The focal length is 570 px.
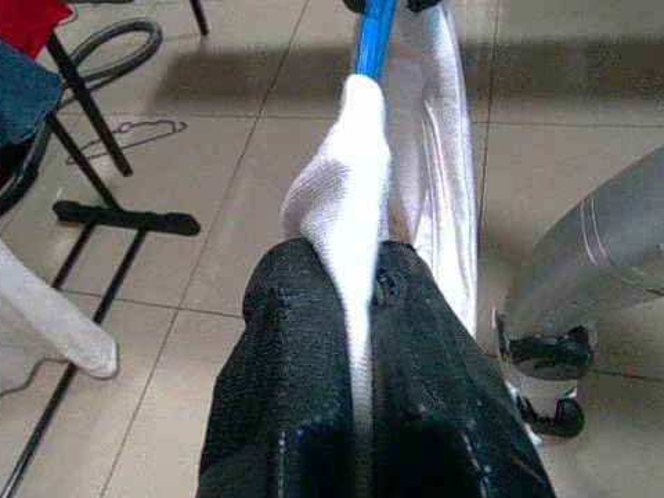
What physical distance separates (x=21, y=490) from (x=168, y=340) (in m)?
0.344

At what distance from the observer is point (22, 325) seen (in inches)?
36.82

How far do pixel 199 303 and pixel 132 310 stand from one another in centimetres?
14.3

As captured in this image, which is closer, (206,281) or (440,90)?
(440,90)

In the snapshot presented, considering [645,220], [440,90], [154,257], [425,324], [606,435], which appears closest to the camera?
[425,324]

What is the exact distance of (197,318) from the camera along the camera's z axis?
3.516 ft

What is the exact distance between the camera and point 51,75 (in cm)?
80.8

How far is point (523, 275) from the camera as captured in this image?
1.925 feet

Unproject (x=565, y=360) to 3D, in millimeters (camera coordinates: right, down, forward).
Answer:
(236, 113, 591)

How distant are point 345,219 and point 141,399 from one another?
102.4 cm

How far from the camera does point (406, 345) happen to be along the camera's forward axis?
6.6cm

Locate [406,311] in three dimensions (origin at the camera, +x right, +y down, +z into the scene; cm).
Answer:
(0.9, 0.8, 7.0)

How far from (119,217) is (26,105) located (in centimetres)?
45.4

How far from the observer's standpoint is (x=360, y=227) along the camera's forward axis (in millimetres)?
75

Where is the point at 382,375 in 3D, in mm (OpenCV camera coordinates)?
(6, 15, 66)

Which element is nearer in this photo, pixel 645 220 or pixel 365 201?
pixel 365 201

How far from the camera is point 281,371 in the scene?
61 mm

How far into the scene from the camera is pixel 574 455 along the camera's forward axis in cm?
86.1

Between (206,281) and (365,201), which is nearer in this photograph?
(365,201)

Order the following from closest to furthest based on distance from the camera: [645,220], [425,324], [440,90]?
1. [425,324]
2. [440,90]
3. [645,220]

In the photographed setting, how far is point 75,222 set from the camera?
1.254 metres

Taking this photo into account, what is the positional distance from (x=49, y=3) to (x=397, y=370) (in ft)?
3.329
